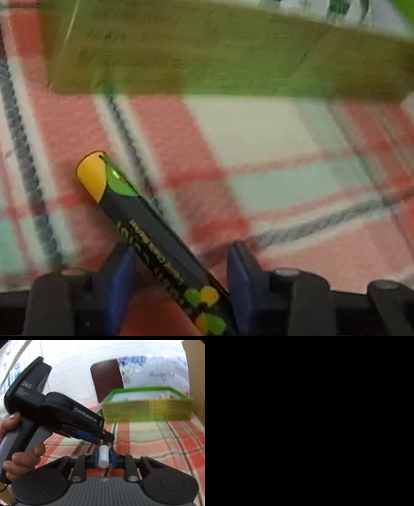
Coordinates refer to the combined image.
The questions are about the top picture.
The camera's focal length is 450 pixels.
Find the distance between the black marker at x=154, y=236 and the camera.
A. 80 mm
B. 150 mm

B

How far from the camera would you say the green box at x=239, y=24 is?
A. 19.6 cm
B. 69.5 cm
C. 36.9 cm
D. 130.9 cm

A

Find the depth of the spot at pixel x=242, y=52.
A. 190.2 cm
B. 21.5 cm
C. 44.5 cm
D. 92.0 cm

B

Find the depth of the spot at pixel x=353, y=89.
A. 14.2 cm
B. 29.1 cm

B

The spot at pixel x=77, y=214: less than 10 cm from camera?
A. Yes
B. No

B

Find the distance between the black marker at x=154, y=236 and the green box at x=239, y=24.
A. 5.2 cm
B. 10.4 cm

B

